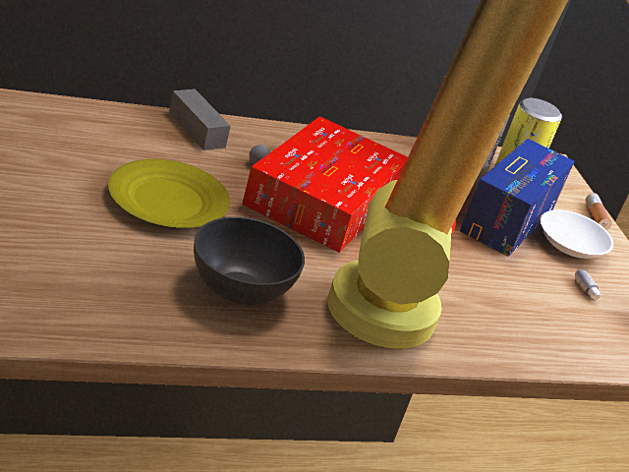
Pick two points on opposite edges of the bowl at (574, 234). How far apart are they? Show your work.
True size ≈ 10.2 cm
Edge pixels: (542, 218), (608, 251)
Size in the image = √((608 − 542)² + (251 − 218)²) = 74 px
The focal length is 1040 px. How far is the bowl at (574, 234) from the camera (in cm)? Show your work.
Distance from the camera = focal length × true size ÷ size in the image = 1040 × 10.2 ÷ 74 = 143.4 cm
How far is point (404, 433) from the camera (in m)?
2.400
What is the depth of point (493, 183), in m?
1.397
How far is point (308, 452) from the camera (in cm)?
227.5
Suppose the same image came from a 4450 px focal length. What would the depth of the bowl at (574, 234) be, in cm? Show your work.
Distance from the camera = focal length × true size ÷ size in the image = 4450 × 10.2 ÷ 74 = 613.4 cm
